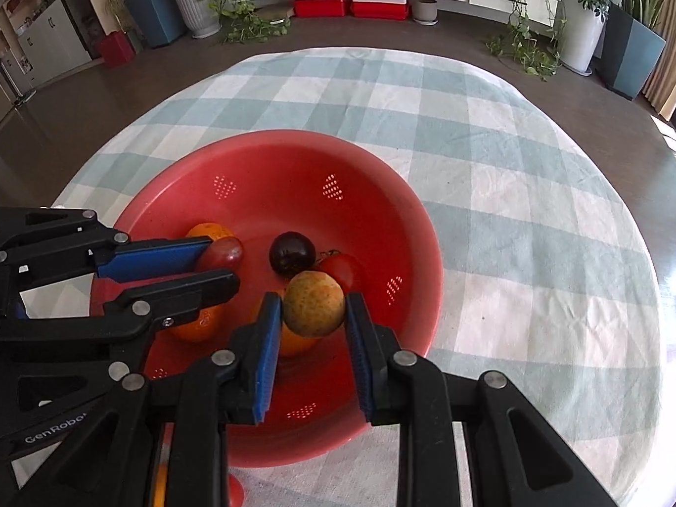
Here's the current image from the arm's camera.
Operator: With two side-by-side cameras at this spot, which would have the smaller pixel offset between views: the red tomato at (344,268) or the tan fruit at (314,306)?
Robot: the red tomato
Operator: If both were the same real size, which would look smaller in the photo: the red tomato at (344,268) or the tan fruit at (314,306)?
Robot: the red tomato
